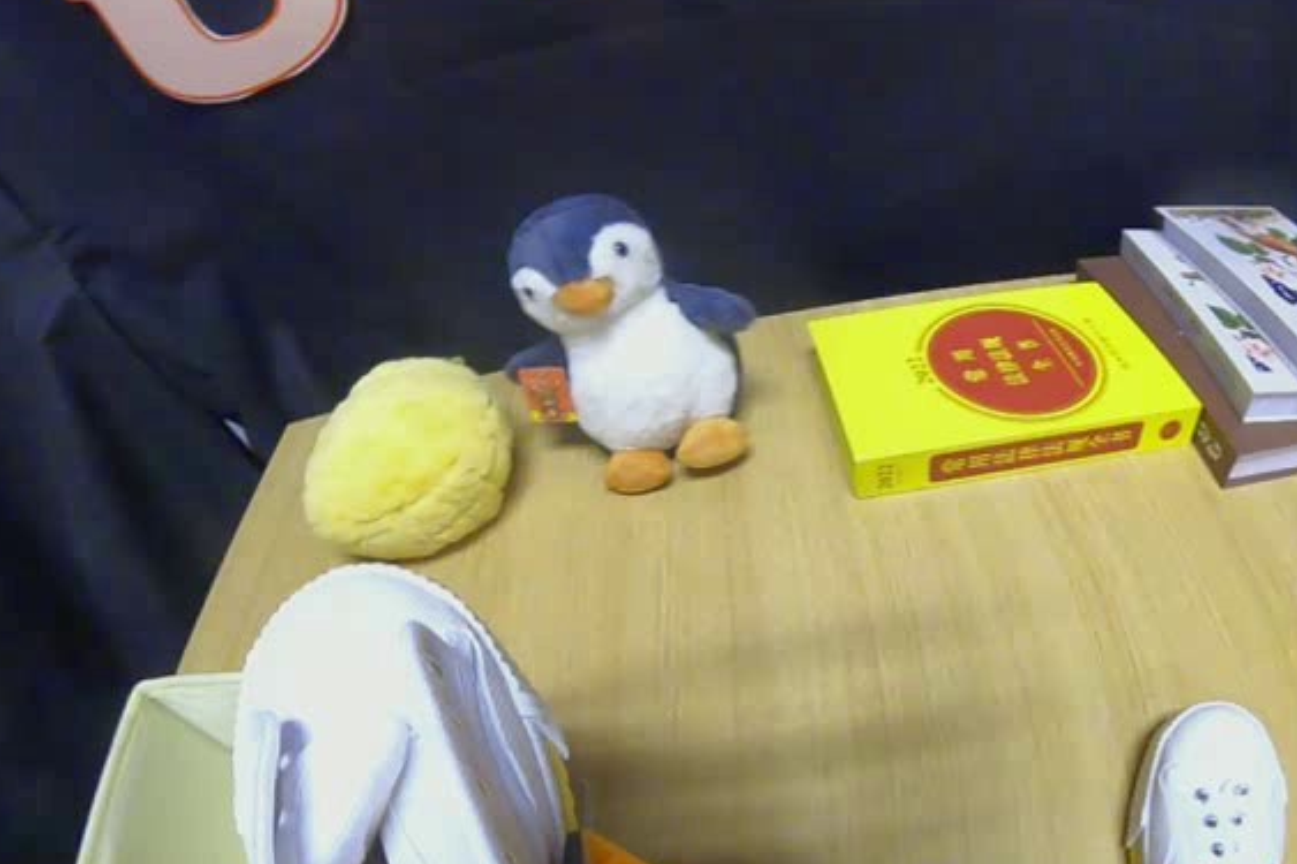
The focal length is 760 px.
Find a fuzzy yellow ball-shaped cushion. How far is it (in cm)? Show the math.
Pixel: (408, 459)
Edge pixels: (307, 454), (511, 465)
Span in the image = √((511 − 307)² + (465 − 454)²) = 204 px
Physical span ≈ 15.2 cm
Distance from the camera = focal length × physical span / span in the image = 760 × 15.2 / 204 = 56.6 cm
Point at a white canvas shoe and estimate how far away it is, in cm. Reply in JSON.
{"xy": [392, 782], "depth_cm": 11.9}
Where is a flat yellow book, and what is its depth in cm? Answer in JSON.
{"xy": [1003, 385], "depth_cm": 44.4}
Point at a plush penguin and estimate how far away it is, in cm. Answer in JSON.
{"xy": [634, 344], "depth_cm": 49.3}
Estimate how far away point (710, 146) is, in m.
0.59
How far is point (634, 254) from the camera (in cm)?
45.6
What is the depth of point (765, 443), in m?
0.54
